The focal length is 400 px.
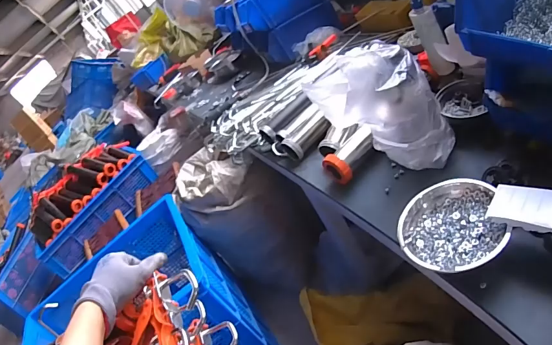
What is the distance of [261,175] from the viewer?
1247mm

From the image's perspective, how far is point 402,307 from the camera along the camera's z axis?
98.7 centimetres

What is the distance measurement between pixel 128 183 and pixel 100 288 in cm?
157.6

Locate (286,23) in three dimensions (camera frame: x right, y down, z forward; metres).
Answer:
(0.051, -0.561, 1.409)

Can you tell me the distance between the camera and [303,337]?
1202mm

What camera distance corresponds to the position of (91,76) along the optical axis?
3.829 meters

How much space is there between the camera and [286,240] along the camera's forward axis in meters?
1.312

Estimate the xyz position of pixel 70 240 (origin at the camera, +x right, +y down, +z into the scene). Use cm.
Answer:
(-101.1, 30.5, 174.8)

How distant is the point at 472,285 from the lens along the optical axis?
48.1 cm

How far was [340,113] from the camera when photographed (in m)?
0.665

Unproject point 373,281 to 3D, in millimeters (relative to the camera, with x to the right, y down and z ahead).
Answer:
(286, 304, 1093)

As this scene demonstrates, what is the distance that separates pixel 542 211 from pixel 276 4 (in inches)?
46.70

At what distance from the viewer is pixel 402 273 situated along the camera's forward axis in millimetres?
1095

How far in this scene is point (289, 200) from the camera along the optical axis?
131.9 cm
